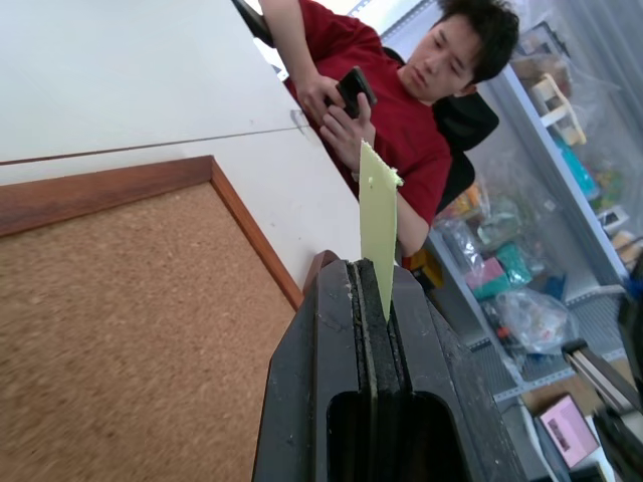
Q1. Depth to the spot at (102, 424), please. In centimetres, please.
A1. 13.3 centimetres

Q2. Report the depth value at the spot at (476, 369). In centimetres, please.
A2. 6.2 centimetres

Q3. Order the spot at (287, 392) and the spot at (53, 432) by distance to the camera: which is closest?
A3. The spot at (287, 392)

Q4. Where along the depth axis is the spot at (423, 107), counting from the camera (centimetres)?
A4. 91.8 centimetres

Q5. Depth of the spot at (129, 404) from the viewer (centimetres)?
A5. 14.4 centimetres

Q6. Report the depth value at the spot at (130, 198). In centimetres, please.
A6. 19.3 centimetres

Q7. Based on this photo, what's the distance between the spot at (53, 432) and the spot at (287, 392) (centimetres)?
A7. 10.4 centimetres

